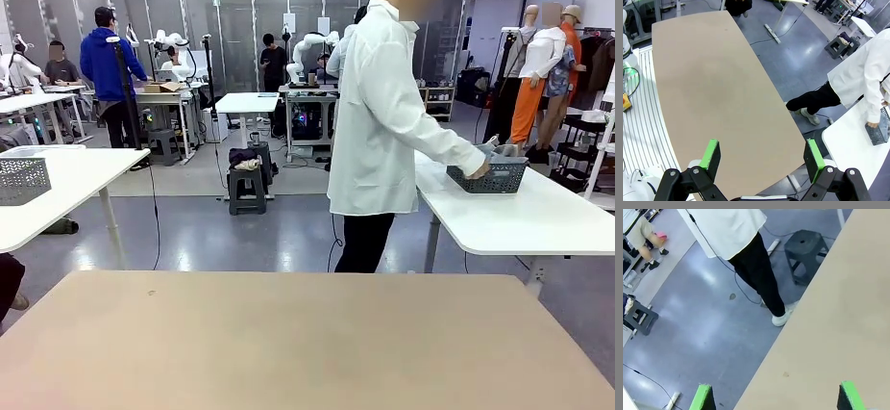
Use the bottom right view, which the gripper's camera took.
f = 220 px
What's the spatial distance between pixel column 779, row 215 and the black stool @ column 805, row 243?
Around 1.38 m.
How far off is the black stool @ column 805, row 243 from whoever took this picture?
Around 1.70 m.
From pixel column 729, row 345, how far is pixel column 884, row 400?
Around 1.66 m.
